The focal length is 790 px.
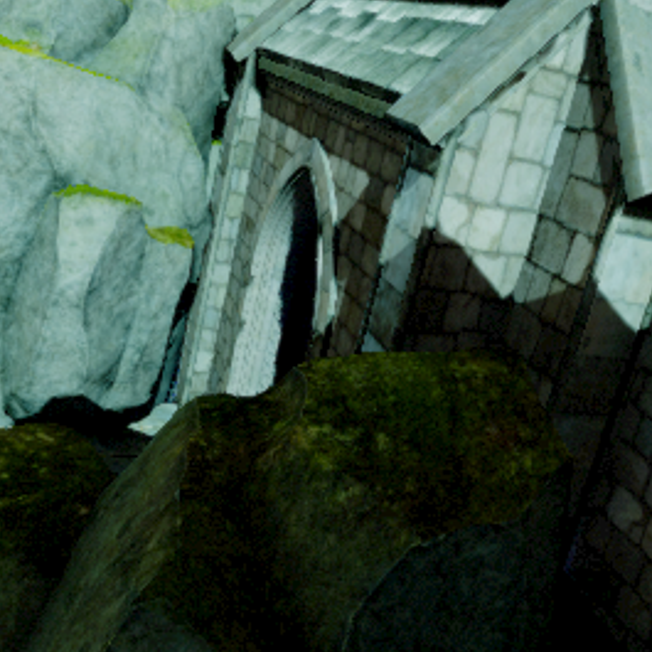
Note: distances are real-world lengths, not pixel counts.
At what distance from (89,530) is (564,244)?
4.04 metres

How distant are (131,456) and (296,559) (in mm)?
8582

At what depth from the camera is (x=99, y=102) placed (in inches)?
441

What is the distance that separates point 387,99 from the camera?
752 cm

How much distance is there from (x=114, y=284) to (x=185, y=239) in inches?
51.5

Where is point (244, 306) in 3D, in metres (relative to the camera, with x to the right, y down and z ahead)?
(-1.12, -0.31, 11.83)

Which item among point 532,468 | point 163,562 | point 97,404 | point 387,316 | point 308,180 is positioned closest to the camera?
point 163,562

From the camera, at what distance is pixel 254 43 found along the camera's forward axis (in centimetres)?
1185

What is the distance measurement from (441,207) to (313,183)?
3.52 metres

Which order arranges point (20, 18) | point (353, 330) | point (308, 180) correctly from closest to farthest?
1. point (353, 330)
2. point (308, 180)
3. point (20, 18)

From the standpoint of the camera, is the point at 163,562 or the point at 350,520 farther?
the point at 350,520

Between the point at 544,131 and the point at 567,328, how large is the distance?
165cm

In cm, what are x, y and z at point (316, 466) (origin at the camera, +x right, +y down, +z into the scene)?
(-3, 82, 472)

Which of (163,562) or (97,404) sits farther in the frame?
(97,404)

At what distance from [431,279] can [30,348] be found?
7138 mm

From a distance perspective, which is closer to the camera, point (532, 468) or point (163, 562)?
point (163, 562)

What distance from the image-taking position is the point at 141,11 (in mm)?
11520

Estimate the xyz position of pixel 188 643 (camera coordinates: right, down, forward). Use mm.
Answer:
(-648, 1554, 4060)

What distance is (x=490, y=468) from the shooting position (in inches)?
191

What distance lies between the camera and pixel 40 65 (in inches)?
419

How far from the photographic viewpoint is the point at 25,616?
5102 mm

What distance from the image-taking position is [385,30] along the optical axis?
347 inches

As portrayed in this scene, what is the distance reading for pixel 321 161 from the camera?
9456 millimetres
